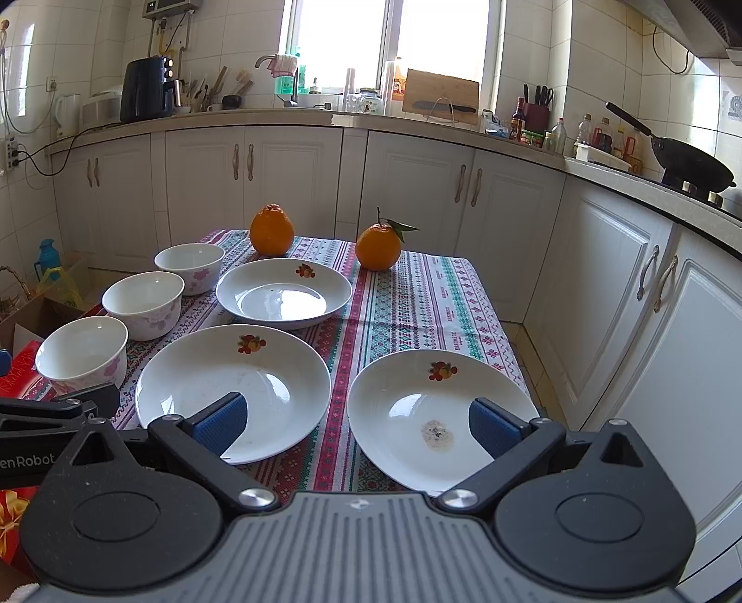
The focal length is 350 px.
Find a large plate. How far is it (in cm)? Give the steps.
Position in the image: (290, 294)
Edge pixels: (217, 285), (347, 301)
Apparent size = √((347 - 217)² + (301 - 285)²) = 131 px
True size ≈ 18.0 cm
Depth = focal length × true size / apparent size = 350 × 18.0 / 131 = 48.1 cm
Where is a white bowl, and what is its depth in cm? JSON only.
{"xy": [161, 290], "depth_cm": 40.4}
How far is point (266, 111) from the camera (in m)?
1.033
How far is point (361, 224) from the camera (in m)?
1.265
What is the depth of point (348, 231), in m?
1.284
